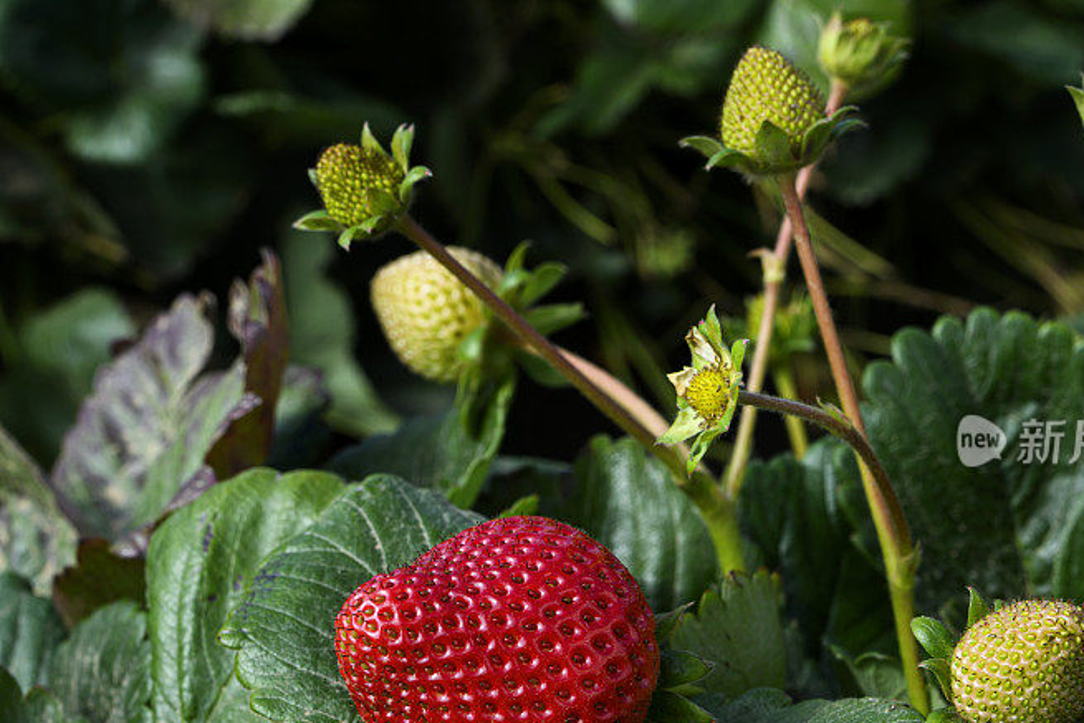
<question>Estimate the distance between the camera and the green calyx @ <772, 119>. In mm, please.</question>
<answer>253</answer>
<question>distance the green leaf @ <199, 612> and the unripe green strawberry @ <1026, 669>
In mm, please.</question>
<answer>123</answer>
<question>nearer the camera? the ripe red strawberry @ <502, 664> or the green leaf @ <199, 612></question>
<answer>ripe red strawberry</answer>
<question>Find the distance between the unripe green strawberry @ <1026, 669> and the camera. In mm, please.</question>
<answer>231</answer>
<question>Less than 100 mm from the camera: is that where the spot at <1021, 550> is?</question>
<answer>No</answer>
